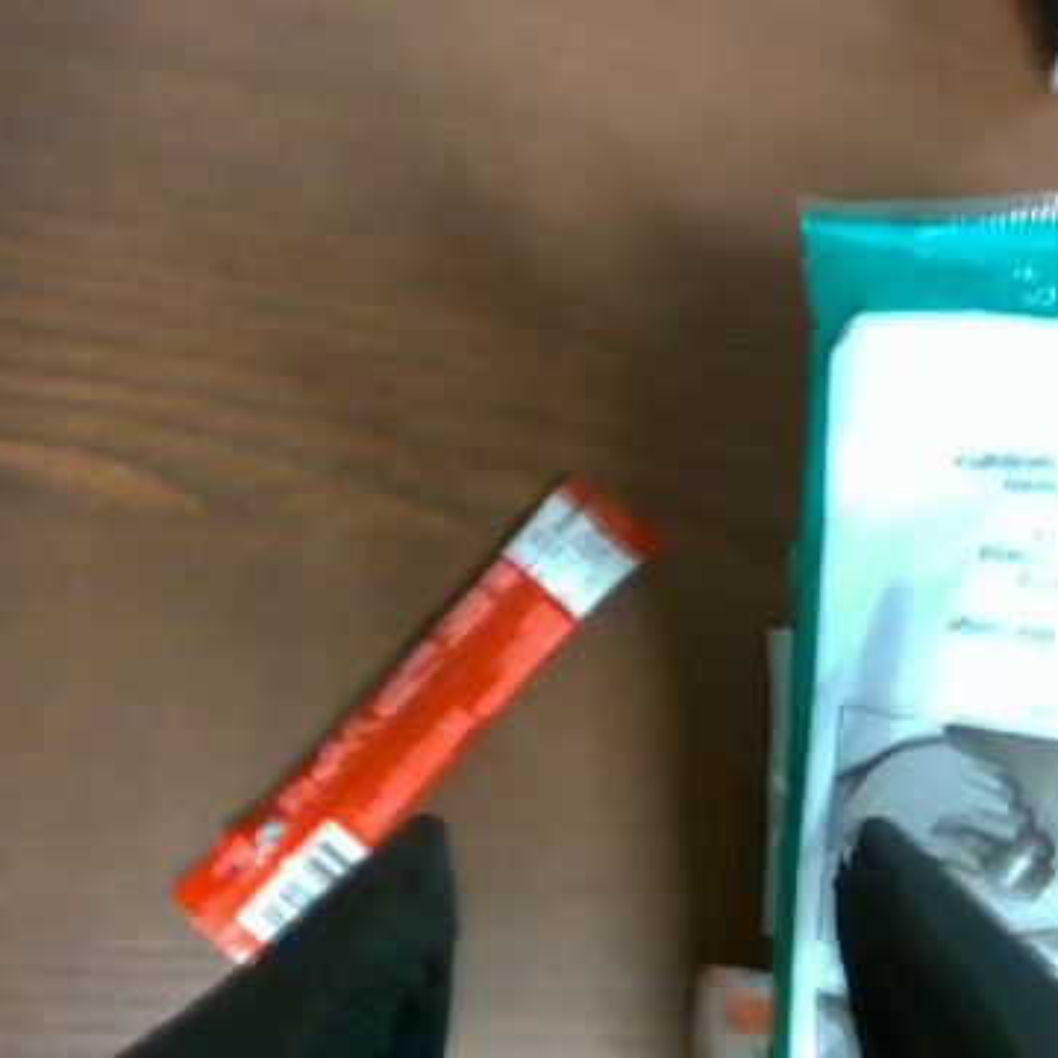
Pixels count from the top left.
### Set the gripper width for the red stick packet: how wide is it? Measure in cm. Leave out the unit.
2.6

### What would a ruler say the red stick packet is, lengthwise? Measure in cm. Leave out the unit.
15.7

